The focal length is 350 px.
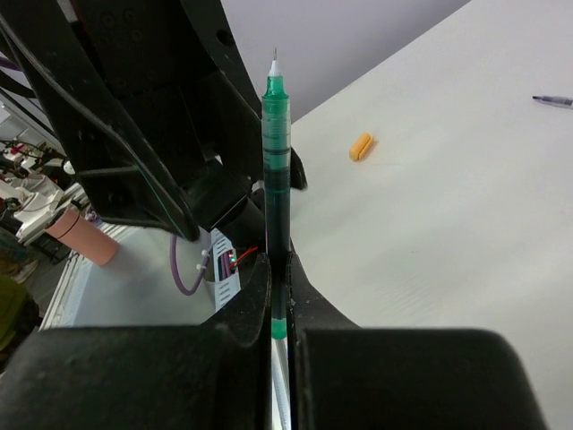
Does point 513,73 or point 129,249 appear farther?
point 129,249

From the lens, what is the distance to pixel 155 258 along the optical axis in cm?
65.8

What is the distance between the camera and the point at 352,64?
71.2 centimetres

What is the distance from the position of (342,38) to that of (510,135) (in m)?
0.408

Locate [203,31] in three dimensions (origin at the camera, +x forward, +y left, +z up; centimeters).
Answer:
(15.5, 3.6, 8.2)

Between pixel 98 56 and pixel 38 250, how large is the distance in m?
4.557

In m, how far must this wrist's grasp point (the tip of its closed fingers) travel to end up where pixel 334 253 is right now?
0.287

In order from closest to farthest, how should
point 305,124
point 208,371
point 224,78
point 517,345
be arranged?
point 208,371
point 224,78
point 517,345
point 305,124

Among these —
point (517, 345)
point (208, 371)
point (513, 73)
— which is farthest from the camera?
point (513, 73)

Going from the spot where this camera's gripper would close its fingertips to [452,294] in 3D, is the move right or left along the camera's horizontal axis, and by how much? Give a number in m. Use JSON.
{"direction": "right", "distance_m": 0.155}

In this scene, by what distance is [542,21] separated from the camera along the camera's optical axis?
19.23 inches

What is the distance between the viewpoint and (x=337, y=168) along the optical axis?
1.738ft

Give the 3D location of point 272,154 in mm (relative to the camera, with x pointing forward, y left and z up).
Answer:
(119, 4, 21)

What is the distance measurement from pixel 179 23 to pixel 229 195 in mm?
272

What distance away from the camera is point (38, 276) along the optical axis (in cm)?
339.5

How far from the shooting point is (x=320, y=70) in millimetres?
707

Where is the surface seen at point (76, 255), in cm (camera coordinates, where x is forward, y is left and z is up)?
(89.0, 53.4, -10.3)

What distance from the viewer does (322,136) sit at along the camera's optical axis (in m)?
0.610

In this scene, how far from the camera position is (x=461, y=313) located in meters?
0.304

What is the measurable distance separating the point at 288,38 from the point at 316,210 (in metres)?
0.369

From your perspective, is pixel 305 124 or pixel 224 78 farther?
pixel 305 124

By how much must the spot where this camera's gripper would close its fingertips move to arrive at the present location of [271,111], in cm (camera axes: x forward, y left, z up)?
(-3.7, 0.2, 5.4)

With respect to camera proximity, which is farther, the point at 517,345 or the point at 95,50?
the point at 517,345

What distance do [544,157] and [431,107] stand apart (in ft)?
0.608

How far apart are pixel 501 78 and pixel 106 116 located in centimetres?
50.7

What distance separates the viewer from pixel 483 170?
1.260 feet

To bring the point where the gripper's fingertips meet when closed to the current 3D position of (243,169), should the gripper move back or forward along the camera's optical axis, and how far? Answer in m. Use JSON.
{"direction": "forward", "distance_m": 0.025}
